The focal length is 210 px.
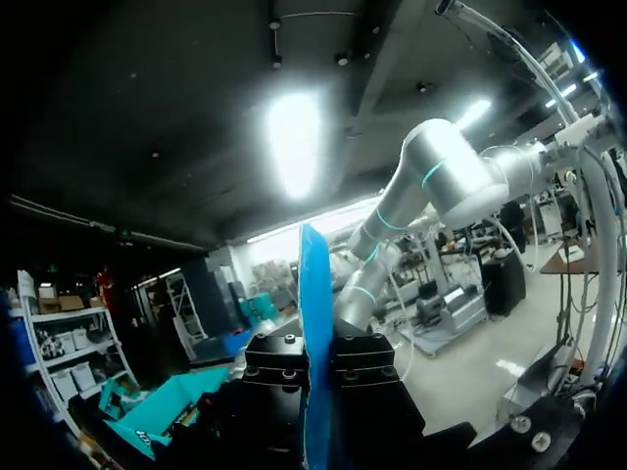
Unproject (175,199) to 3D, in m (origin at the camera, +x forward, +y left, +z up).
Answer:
(3.216, 2.753, 0.809)

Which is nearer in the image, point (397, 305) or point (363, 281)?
point (363, 281)

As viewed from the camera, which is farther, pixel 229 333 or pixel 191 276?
pixel 191 276

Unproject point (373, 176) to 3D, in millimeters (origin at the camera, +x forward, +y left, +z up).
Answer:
(5596, -1550, 1853)

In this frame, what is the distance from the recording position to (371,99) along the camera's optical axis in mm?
2324

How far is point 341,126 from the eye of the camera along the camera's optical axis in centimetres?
311.7

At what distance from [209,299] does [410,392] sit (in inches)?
72.82

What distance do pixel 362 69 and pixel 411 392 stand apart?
131.93 inches

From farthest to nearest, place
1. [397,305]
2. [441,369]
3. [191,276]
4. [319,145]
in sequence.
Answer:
[319,145] → [397,305] → [191,276] → [441,369]

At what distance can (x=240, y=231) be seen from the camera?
5573 millimetres

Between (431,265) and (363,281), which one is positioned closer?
(363,281)

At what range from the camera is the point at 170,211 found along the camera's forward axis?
11.437ft

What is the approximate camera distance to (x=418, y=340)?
64.27 inches

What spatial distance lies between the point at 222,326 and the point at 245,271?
4303 millimetres

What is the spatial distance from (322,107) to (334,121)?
425 millimetres

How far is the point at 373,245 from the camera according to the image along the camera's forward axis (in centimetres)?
50.6

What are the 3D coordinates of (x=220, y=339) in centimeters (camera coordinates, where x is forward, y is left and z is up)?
(132.0, 75.0, -74.4)

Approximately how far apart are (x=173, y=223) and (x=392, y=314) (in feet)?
15.729

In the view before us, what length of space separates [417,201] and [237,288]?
81.80 inches

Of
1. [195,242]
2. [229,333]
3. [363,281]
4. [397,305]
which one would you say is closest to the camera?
[363,281]

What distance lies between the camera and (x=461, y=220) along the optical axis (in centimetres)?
25.5

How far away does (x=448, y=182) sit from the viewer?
252 millimetres

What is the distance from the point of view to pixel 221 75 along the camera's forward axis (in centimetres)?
155.1
